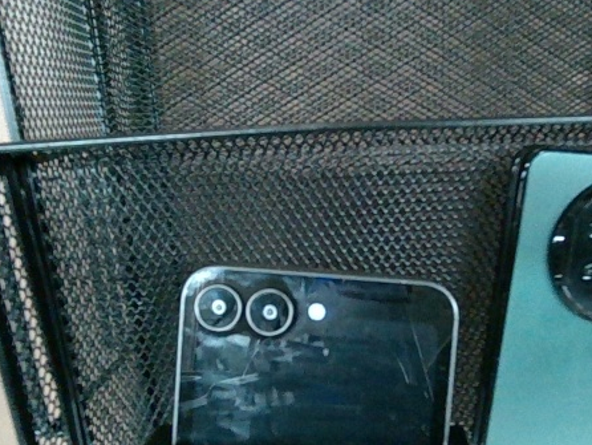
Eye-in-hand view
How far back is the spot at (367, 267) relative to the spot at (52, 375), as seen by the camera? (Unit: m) Measured from the camera, the spot at (367, 267) sits behind the spot at (52, 375) by 0.124 m.
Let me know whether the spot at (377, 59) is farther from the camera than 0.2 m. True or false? true
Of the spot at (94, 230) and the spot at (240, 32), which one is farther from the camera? Seen from the camera, of the spot at (240, 32) and the spot at (94, 230) the further one is the spot at (240, 32).
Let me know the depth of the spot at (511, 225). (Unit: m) Looking through the camera, the spot at (511, 225) is about 0.148 m away.
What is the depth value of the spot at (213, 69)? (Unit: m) Looking through the camera, the spot at (213, 69) is about 0.272 m away.
